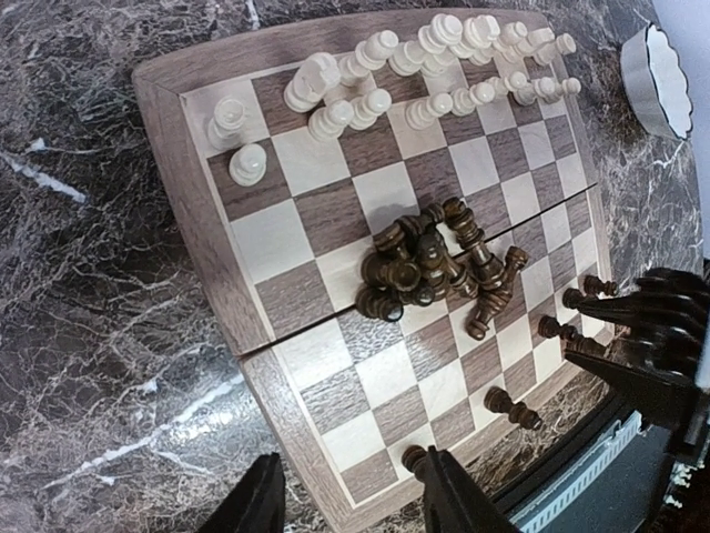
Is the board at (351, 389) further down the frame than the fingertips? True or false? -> False.
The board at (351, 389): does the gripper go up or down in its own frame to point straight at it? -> Down.
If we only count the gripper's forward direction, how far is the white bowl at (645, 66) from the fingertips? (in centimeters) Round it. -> ~27 cm.
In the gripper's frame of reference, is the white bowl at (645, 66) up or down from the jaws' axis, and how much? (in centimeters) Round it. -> 17 cm up.
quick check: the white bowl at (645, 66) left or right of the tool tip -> Right.
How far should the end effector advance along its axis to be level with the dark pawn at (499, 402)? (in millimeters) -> ~103 mm.
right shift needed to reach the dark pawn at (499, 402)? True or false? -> True.
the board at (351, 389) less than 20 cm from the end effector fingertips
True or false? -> True.
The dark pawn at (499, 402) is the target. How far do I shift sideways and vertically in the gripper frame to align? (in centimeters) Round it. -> 9 cm right; 8 cm down.
